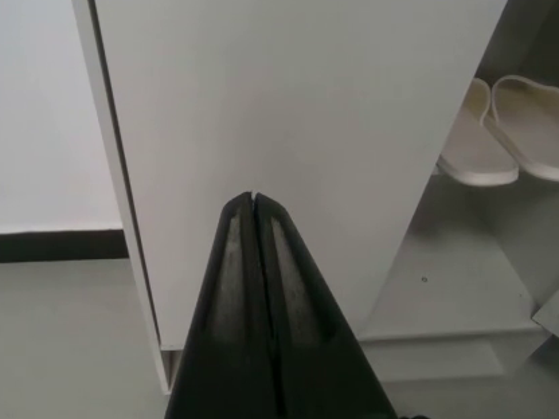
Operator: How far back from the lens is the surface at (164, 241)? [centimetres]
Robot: Its depth is about 42.0 cm.
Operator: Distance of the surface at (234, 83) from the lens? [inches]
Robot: I'd say 12.7 in.
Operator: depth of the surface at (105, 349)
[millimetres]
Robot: The camera is 720 mm from the surface at (105, 349).
